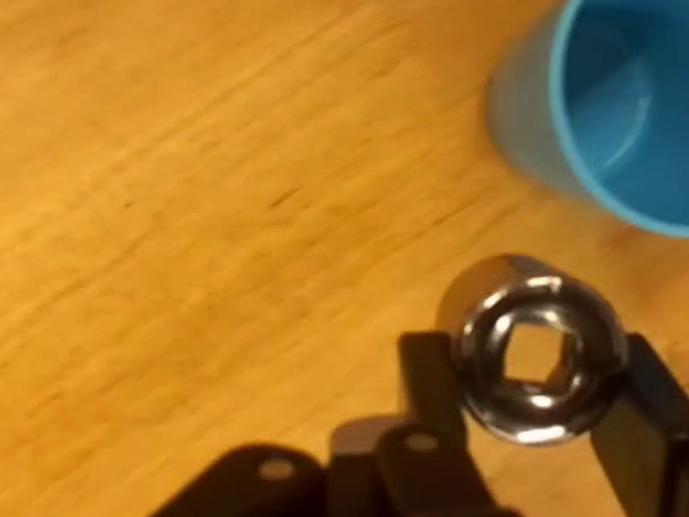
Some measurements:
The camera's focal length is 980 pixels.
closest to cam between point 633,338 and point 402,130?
point 633,338
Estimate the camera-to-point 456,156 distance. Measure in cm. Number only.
32.0
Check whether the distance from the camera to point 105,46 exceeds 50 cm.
No.
